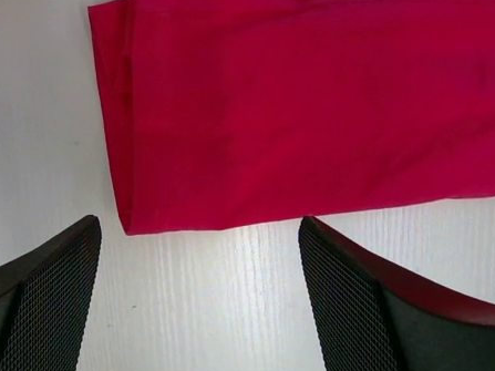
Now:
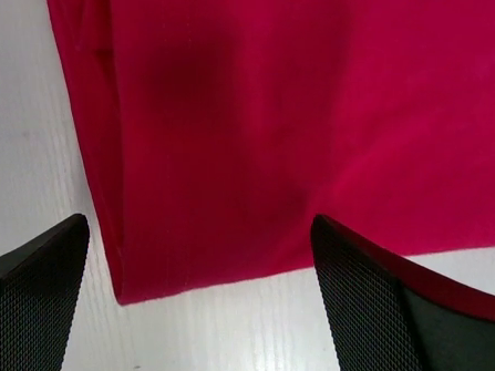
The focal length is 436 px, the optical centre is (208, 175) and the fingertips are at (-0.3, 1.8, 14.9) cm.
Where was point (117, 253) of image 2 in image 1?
[128, 213]
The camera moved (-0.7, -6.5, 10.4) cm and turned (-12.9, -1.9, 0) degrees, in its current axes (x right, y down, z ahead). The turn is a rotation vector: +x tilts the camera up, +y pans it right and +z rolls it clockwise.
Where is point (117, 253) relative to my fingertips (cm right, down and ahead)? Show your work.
In image 1: (128, 213)
Lens distortion: small
Without the rotation = (128, 213) rotated by (12.9, 1.9, 0) degrees = (142, 114)
Disparity in y = 114 - 253 = -139 px
Pixels from centre = 114 - 175 = -61 px
Depth = (focal length · move down - pixels from centre · move ahead) / disparity = (436 · (-6.5) - (-61) · 10.4) / (-139) = (-2834 - (-634.4)) / (-139) = -2199.6 / (-139) = 15.8 cm
Right of the camera = (x - centre x) · depth / focal length = (117 - 208) · 15.8 / 436 = -3.3 cm
Down from the camera = (y - centre y) · depth / focal length = (253 - 175) · 15.8 / 436 = 2.8 cm
Offset = (right, down, depth) - fingertips = (-3.3, 2.8, 15.8) - (-0.3, 1.8, 14.9) = (-3.0, 1.0, 0.9) cm
Would closing now pinch that exact spot? maybe
